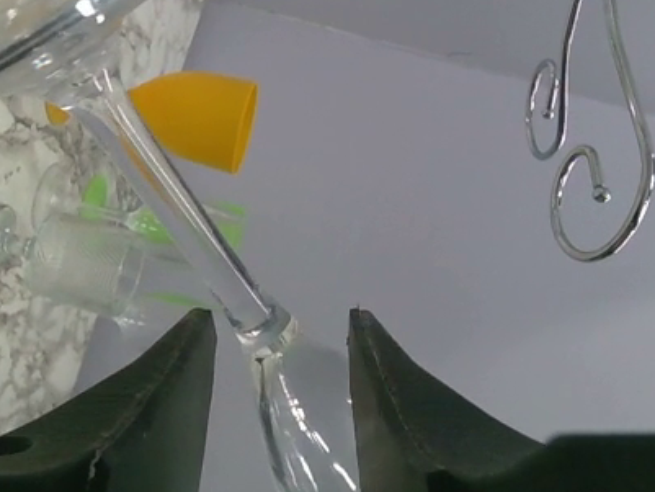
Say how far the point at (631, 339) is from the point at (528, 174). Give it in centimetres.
28.1 centimetres

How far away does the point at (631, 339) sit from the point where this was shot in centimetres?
93.9 centimetres

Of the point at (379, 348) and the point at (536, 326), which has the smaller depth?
The point at (379, 348)

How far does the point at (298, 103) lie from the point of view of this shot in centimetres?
99.3 centimetres

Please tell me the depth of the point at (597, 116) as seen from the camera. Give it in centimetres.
102.2 centimetres

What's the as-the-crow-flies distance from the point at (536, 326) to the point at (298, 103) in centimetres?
48.7 centimetres

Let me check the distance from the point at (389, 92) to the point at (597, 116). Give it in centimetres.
33.2 centimetres

